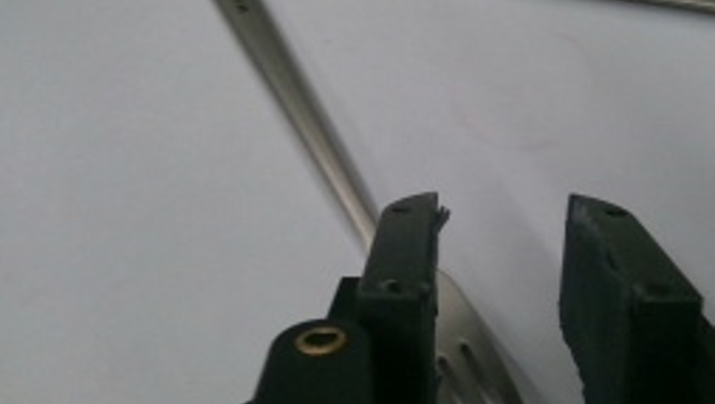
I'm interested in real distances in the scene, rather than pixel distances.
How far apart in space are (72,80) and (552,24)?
0.148 meters

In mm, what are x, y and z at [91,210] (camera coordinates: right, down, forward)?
(-73, 2, 182)

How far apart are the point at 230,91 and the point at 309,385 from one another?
0.138 meters

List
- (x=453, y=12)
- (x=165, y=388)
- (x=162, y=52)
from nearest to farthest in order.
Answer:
1. (x=165, y=388)
2. (x=453, y=12)
3. (x=162, y=52)

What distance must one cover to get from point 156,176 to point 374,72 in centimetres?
6.8

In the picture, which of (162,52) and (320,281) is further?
(162,52)

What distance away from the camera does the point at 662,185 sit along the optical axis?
0.458 ft

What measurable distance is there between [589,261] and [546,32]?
100 millimetres

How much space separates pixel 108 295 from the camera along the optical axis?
16.9 centimetres

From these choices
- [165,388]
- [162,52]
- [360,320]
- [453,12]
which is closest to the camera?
[360,320]

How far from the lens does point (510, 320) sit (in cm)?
13.8

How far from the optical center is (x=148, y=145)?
186 mm

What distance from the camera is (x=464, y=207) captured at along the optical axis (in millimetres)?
152

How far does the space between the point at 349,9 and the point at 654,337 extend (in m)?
0.145

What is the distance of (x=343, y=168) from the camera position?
6.52 inches

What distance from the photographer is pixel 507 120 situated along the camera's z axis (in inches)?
6.22

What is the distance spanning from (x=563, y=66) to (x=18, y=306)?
0.159 meters

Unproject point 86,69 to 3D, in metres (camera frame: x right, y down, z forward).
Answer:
(-0.084, -0.042, 0.206)

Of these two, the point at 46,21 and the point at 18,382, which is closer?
the point at 18,382

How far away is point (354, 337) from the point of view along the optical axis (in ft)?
0.226

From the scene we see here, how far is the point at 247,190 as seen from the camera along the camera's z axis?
0.560 ft

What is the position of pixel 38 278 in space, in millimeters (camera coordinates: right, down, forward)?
(-85, 20, 178)

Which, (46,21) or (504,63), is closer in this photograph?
(504,63)
